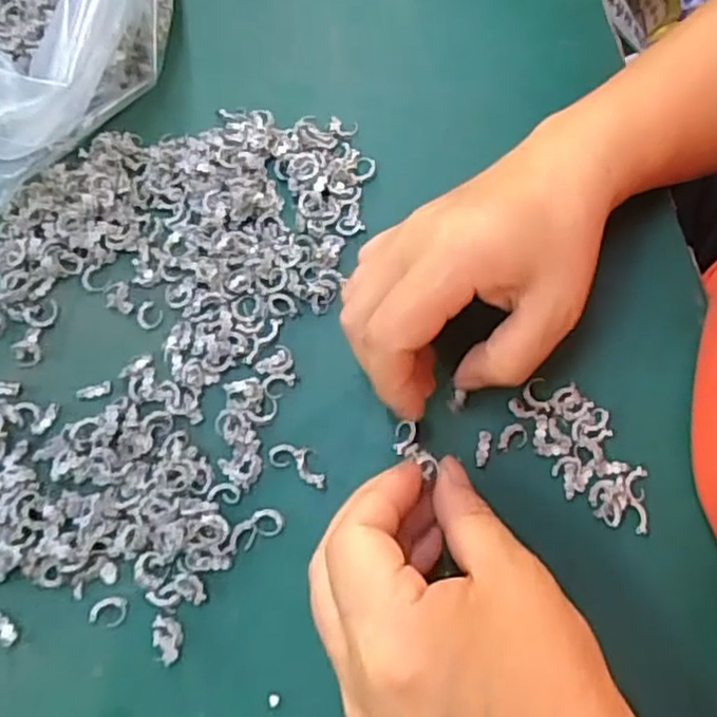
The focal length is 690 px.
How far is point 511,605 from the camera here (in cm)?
22.8

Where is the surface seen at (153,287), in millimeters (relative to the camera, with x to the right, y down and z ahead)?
(-91, -38, 341)

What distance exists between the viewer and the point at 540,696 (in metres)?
0.21

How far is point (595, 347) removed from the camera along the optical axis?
1.008 ft

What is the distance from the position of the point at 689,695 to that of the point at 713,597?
3.5 cm

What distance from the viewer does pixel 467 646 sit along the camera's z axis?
0.22 m

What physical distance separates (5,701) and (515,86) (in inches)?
13.24

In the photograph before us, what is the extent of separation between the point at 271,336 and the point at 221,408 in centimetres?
3.6

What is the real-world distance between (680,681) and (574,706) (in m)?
0.09

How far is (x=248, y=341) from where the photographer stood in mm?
329

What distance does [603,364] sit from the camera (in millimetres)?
306

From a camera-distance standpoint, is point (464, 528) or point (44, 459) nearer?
point (464, 528)

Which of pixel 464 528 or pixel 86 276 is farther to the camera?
pixel 86 276

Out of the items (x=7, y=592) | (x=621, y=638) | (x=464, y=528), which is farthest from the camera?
(x=7, y=592)

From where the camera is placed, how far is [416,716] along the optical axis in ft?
0.71

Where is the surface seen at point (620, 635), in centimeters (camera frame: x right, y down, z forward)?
(10.3, 10.1, 28.5)

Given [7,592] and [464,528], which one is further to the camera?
[7,592]

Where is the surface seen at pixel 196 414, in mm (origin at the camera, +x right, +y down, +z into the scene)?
(-65, 18, 325)

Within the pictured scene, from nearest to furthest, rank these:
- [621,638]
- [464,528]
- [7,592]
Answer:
[464,528] → [621,638] → [7,592]

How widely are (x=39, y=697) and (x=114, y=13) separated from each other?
270 mm

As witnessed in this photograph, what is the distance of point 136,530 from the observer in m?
0.31

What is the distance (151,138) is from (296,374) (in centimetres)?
15.0

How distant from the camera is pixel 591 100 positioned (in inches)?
11.13
